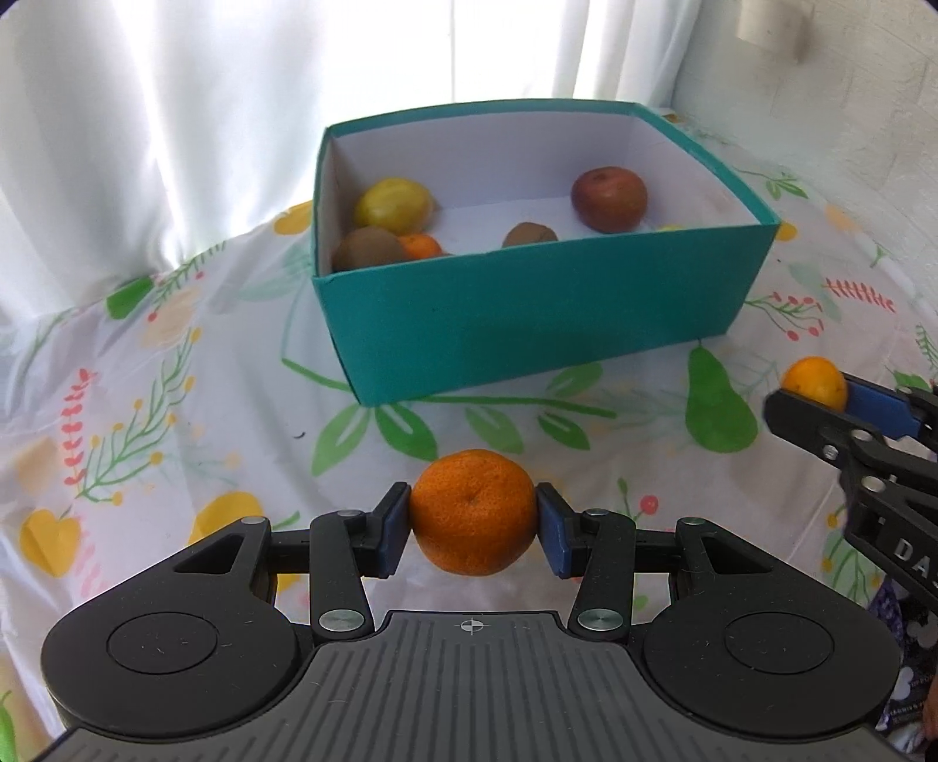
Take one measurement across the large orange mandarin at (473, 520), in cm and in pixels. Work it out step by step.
Actual span ≈ 4.0 cm
Opposite edges: (469, 449), (477, 576)
Span in pixels = sqrt((477 - 469)^2 + (576 - 449)^2) = 127 px
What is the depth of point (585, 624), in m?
0.060
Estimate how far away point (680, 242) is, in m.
0.206
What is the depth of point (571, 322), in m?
0.242
